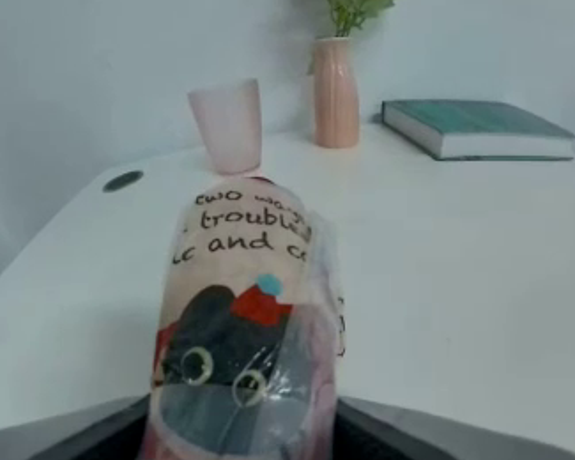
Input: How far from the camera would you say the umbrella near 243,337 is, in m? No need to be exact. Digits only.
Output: 0.08
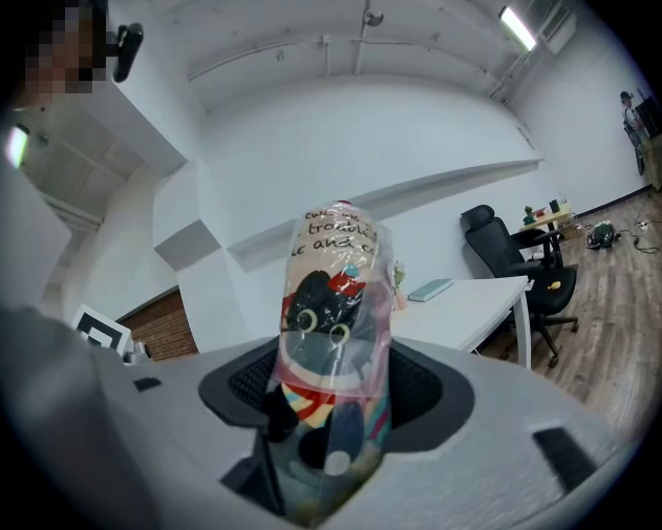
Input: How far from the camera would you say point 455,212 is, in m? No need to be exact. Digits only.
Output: 1.11
